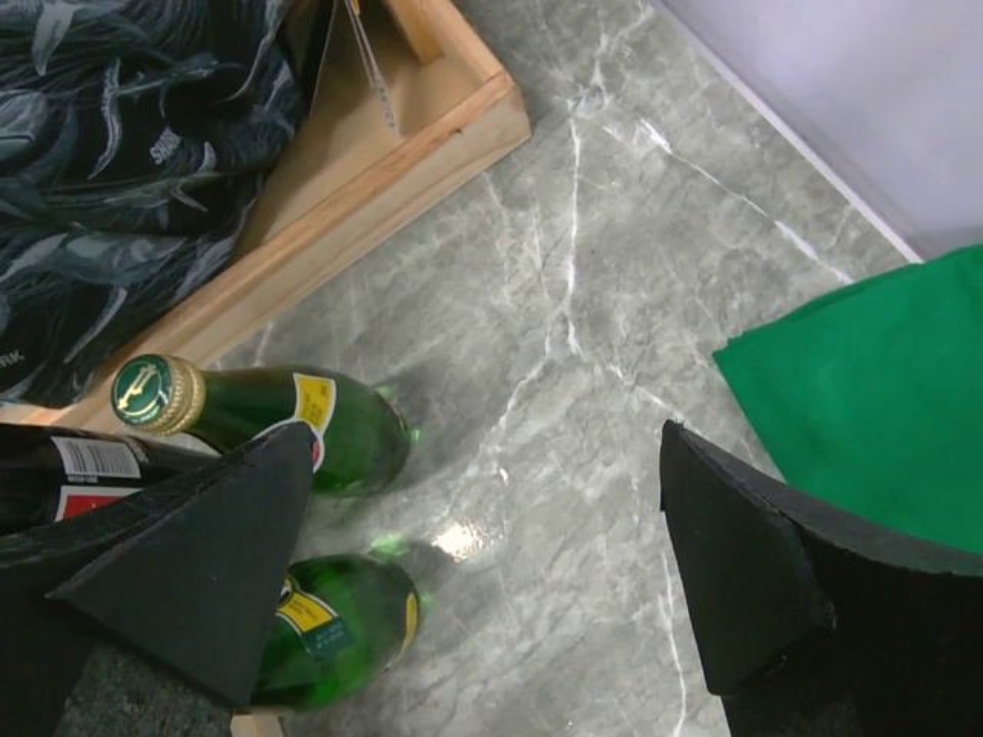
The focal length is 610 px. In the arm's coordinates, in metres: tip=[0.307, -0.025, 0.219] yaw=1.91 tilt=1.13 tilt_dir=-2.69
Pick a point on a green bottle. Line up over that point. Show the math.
Green bottle: at (162, 395)
Where the gripper would land: (584, 483)
Error right in the image ≈ -0.119 m
Error up in the image ≈ 0.022 m
Image right, in the arm's axes = (cos(yaw), sin(yaw)) = (cos(1.91), sin(1.91)) = (-0.333, 0.943)
Image up, in the arm's axes = (-sin(yaw), cos(yaw)) = (-0.943, -0.333)
Move = error right × image right + error up × image up = -0.119 × (-0.333, 0.943) + 0.022 × (-0.943, -0.333) = (0.019, -0.120) m
Target = tip + move = (0.307, -0.025) + (0.019, -0.120) = (0.326, -0.145) m
Length of the move = √(0.019² + (-0.120)²) = 0.121 m
Already lined up (within 0.02 m)? 0.121 ≥ 0.02, so no
